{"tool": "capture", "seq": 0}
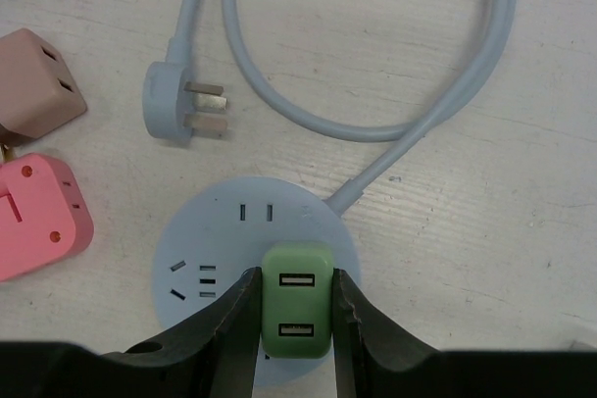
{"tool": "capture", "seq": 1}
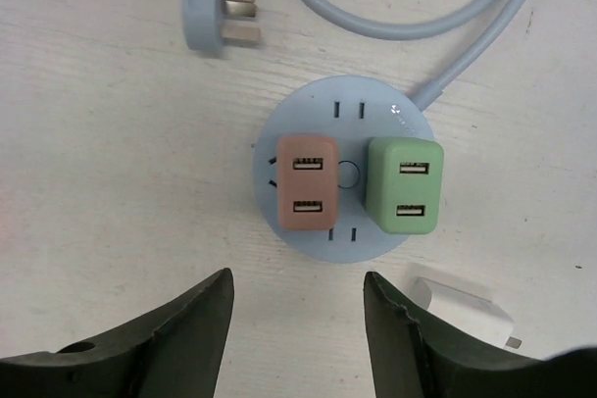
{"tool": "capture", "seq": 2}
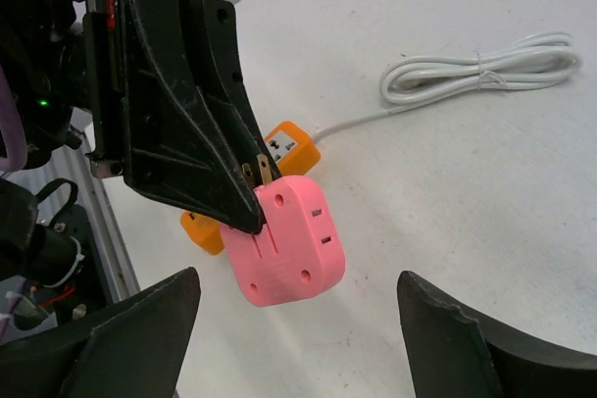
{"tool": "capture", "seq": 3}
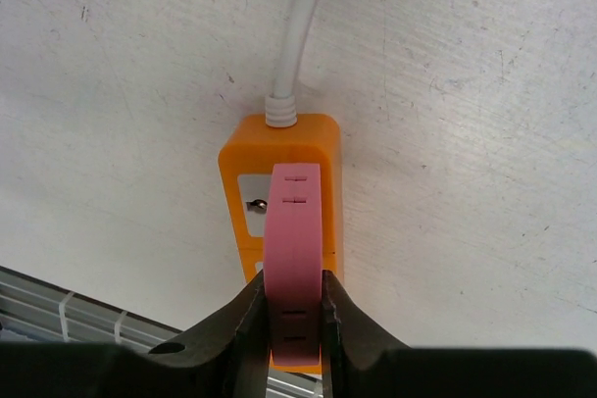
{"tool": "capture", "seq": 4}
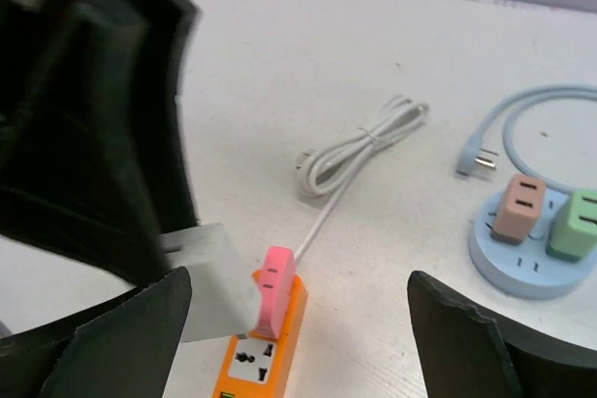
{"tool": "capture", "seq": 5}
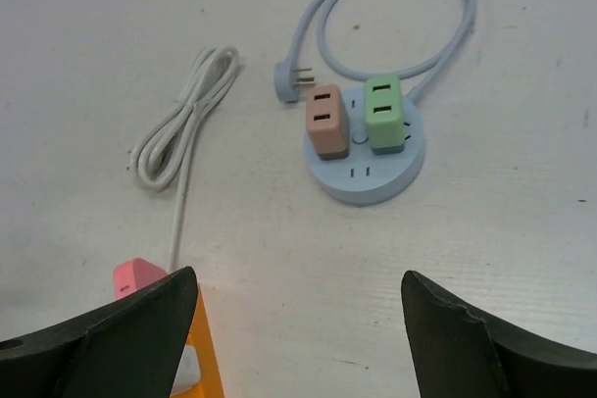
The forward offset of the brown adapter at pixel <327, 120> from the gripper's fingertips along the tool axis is 162 millimeters.
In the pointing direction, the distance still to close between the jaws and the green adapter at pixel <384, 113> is 155 millimeters.
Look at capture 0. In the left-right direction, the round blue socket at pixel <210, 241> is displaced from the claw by 43 millimeters to the left.
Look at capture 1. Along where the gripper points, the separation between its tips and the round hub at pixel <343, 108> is 94 millimeters.
